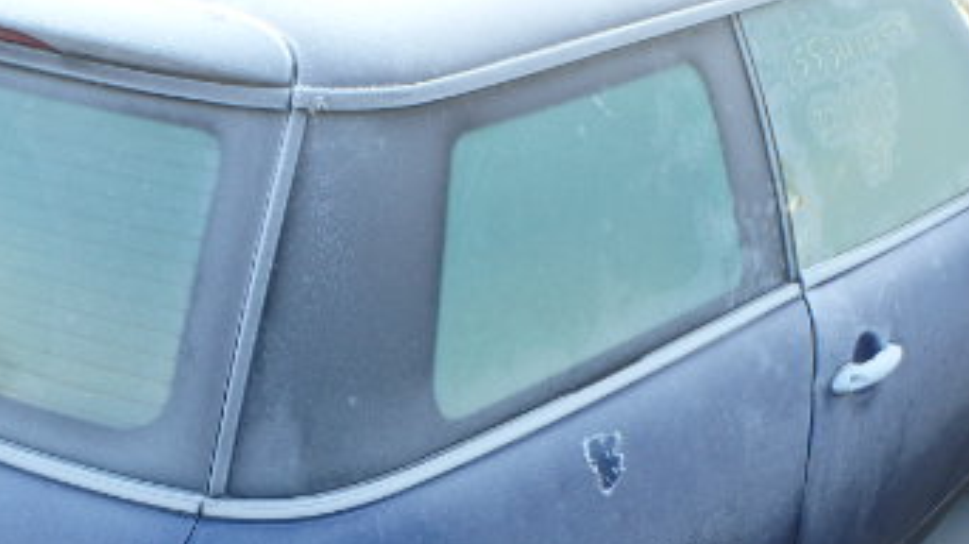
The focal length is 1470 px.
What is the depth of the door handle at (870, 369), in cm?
203.2
